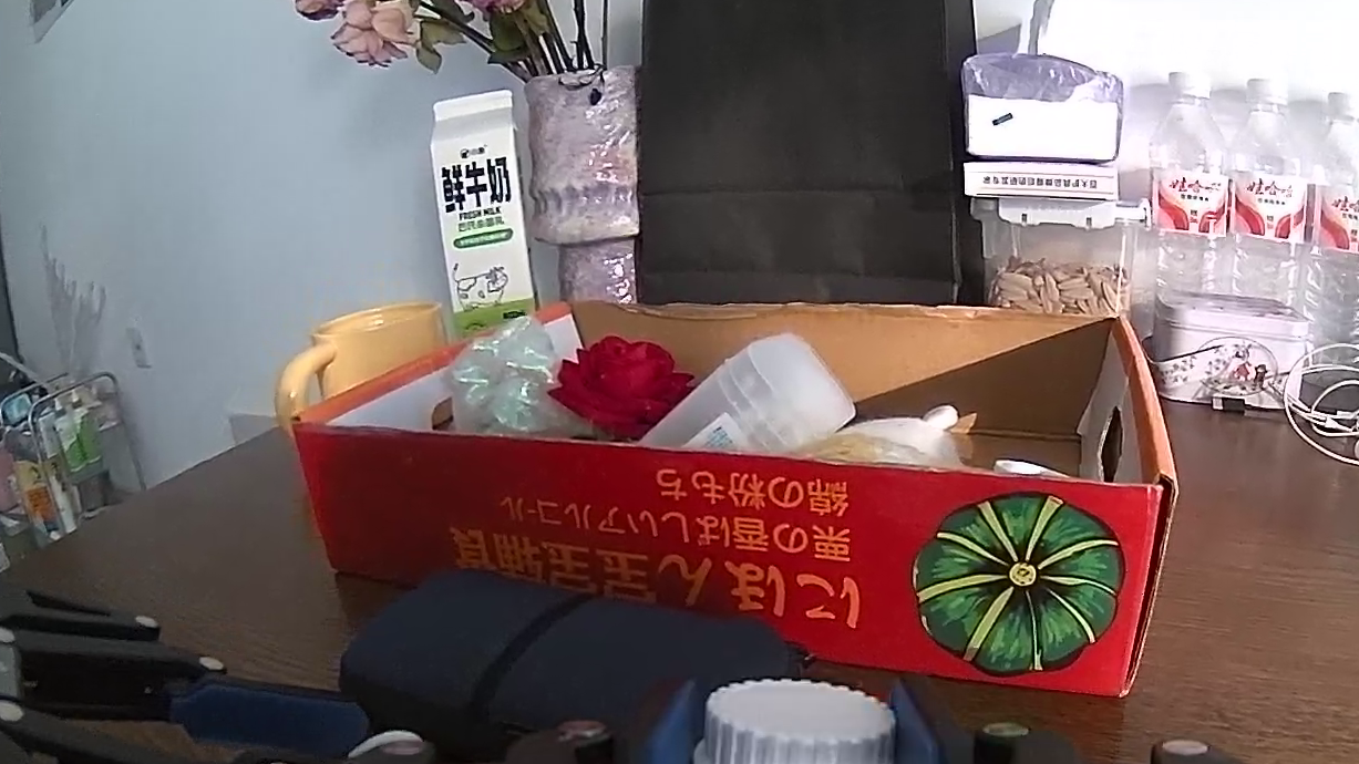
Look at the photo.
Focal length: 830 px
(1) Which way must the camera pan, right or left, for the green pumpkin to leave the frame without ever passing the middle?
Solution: Left
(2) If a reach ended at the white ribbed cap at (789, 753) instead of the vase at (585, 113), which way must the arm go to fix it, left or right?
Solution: Left
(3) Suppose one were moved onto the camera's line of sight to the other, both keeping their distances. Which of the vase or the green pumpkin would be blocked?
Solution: The vase
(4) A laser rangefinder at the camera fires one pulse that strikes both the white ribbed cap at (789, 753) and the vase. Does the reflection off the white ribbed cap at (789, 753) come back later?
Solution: No
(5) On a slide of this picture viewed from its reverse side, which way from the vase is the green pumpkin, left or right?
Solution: Left
